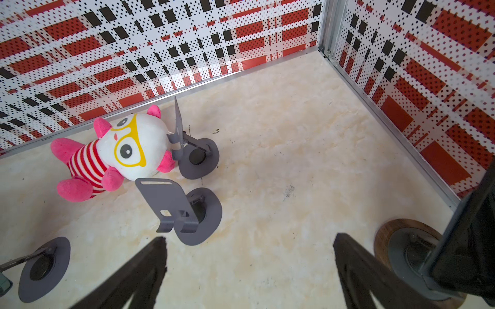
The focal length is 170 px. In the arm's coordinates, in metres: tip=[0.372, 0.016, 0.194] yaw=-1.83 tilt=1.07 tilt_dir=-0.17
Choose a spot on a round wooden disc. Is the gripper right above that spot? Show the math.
Round wooden disc: at (380, 235)
Spot straight below the gripper: (271, 265)
Error right in the picture: about 0.150 m
Error up in the picture: about 0.031 m
Picture right, in the arm's axes = (cos(yaw), sin(yaw)) = (cos(-1.83), sin(-1.83)) = (-0.256, -0.967)
Picture up, in the arm's axes = (-sin(yaw), cos(yaw)) = (0.967, -0.256)
Move = error right * picture right + error up * picture up = 0.150 * (-0.256, -0.967) + 0.031 * (0.967, -0.256) = (-0.008, -0.153) m
New position = tip + move = (0.372, 0.016) + (-0.008, -0.153) = (0.364, -0.137) m
Distance to move = sqrt((-0.008)^2 + (-0.153)^2) = 0.153 m
Lined up (within 0.02 m)? 0.153 >= 0.02, so no
